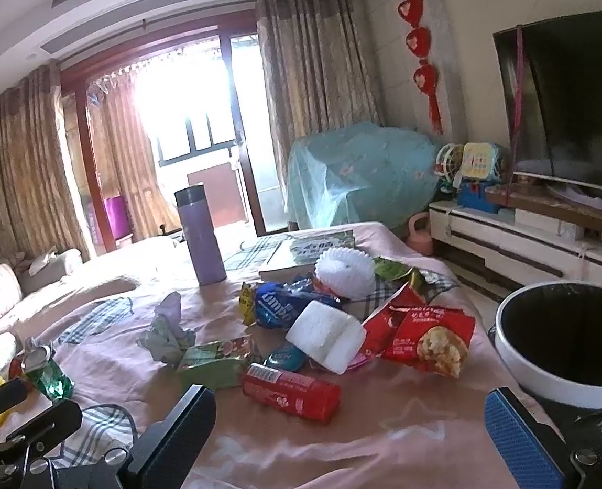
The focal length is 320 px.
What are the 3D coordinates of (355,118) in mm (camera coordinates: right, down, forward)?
(428, -1088, 2585)

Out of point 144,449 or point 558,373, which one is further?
point 558,373

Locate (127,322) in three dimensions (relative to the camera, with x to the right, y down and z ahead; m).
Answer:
(-0.325, 0.128, 0.519)

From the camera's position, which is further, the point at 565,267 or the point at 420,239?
the point at 420,239

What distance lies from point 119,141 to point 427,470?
418.5 centimetres

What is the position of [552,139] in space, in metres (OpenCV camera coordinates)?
(1.016, -0.499, 1.002)

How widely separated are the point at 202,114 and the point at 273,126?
1762mm

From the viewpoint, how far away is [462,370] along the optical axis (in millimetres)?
239

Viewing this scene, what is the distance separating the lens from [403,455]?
17.8 cm

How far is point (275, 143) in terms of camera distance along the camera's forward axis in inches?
97.21

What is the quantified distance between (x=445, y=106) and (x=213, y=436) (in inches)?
79.81

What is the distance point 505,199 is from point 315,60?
6.453 feet

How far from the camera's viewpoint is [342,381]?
0.905ft

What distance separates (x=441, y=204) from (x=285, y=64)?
169.8 cm

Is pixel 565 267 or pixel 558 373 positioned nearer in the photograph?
pixel 558 373

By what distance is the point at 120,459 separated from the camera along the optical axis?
0.193ft

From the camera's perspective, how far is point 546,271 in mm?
958

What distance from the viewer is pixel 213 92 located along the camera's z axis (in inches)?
139.64

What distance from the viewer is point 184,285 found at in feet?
2.141

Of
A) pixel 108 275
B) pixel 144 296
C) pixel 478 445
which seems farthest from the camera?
pixel 108 275

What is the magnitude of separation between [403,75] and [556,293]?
2372mm

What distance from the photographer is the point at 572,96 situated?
81.9 centimetres

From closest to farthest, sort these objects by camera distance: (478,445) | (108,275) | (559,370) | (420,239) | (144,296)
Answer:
(478,445) < (559,370) < (144,296) < (108,275) < (420,239)
